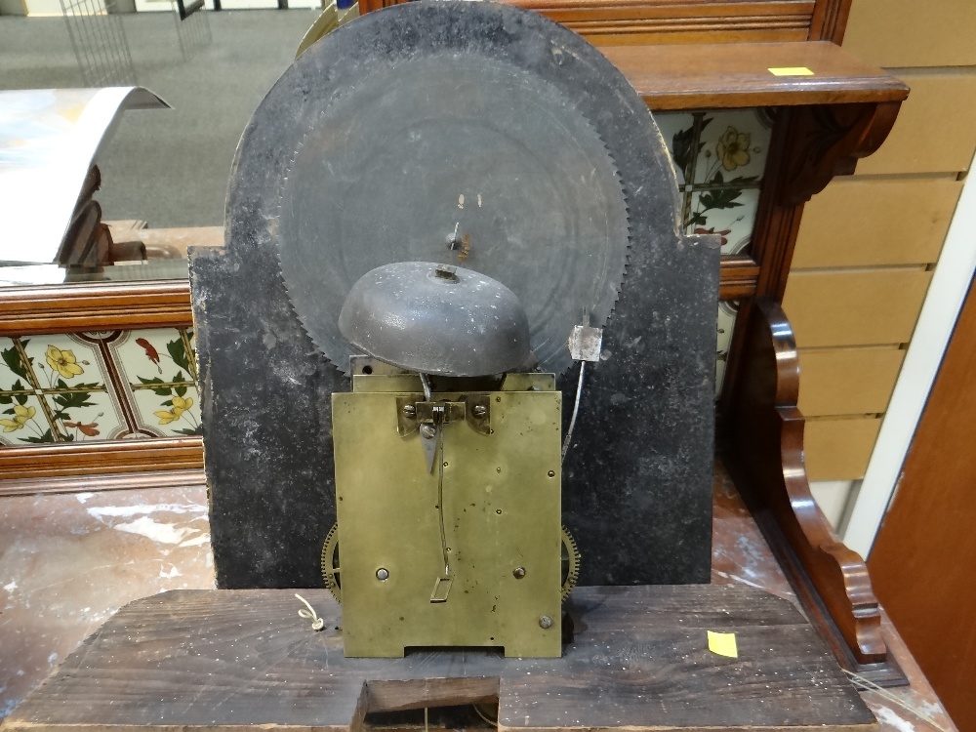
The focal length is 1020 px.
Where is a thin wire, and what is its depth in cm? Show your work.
Location: (574, 413)
Opposite edges: (563, 462), (585, 361)
Size in the image = √((585 − 563)² + (462 − 361)²) = 103 px
Actual size ≈ 6.3 cm
Depth = focal length × actual size ÷ size in the image = 1020 × 6.3 ÷ 103 = 62.4 cm
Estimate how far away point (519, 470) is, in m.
0.584
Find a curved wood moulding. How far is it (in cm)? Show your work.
Location: (795, 504)
Opposite edges: (754, 302), (877, 682)
Size in the image = √((877 − 754)² + (682 − 302)²) = 399 px
Actual size ≈ 28.9 cm
Depth = focal length × actual size ÷ size in the image = 1020 × 28.9 ÷ 399 = 73.9 cm
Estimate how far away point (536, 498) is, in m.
0.587
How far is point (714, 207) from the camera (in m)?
0.763
